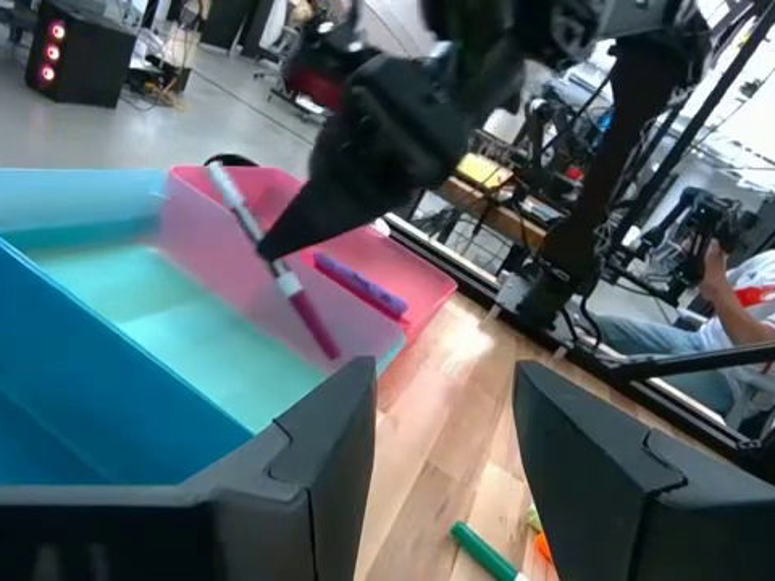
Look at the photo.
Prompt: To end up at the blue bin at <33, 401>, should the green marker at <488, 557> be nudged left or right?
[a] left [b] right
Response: a

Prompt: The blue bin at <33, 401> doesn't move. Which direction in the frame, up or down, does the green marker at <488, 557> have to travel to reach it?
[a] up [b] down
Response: a

